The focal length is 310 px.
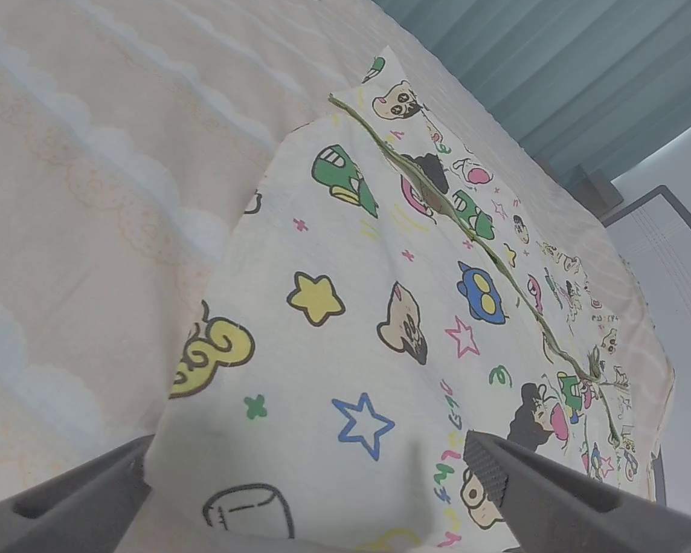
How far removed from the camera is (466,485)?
0.126 metres

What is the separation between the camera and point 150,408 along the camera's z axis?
7.6 cm

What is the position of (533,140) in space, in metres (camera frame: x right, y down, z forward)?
(0.992, -0.711, 1.448)

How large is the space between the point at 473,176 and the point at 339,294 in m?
0.293

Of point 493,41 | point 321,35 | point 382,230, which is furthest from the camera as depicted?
point 493,41

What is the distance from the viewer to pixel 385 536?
0.094 m

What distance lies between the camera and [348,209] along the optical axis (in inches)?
6.37

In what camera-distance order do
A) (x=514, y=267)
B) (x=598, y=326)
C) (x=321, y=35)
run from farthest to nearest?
(x=598, y=326) → (x=321, y=35) → (x=514, y=267)

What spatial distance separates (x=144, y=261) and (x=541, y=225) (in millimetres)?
667

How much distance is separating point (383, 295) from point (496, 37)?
5.305 feet

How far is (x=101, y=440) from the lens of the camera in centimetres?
6.4

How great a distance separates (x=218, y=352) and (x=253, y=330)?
0.014 meters

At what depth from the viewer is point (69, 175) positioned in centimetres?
8.7

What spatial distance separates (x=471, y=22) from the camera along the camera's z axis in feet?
3.688

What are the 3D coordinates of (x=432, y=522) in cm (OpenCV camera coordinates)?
(3.8, 10.1, 10.7)

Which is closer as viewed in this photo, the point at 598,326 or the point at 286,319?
the point at 286,319

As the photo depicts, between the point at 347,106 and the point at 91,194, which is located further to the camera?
the point at 347,106

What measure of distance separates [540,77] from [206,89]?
165.2 centimetres

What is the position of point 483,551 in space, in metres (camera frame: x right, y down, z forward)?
(0.072, 0.135, 0.117)

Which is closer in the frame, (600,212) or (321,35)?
(321,35)

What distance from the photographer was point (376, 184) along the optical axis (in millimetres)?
203

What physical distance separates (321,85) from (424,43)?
142.0 cm

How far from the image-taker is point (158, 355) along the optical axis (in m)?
0.084
